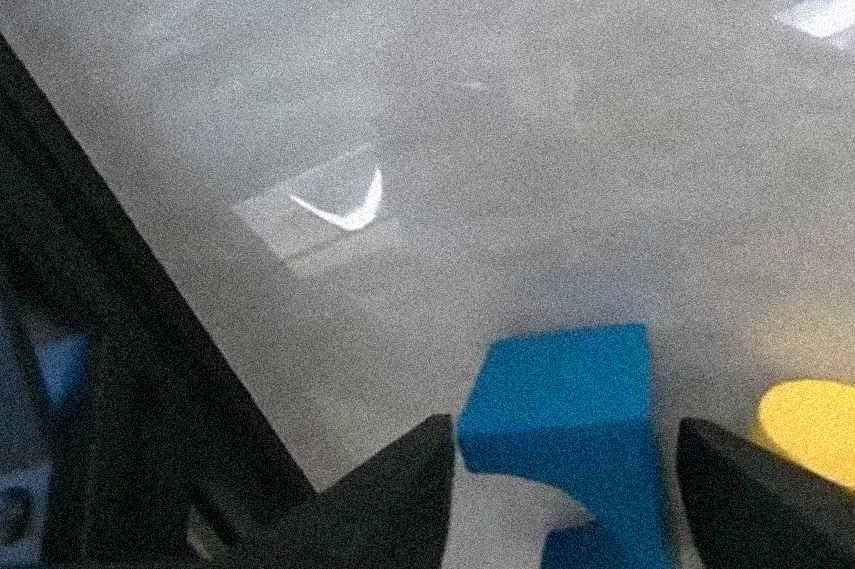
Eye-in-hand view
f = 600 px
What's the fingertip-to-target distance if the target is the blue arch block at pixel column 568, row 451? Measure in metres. 0.015 m.
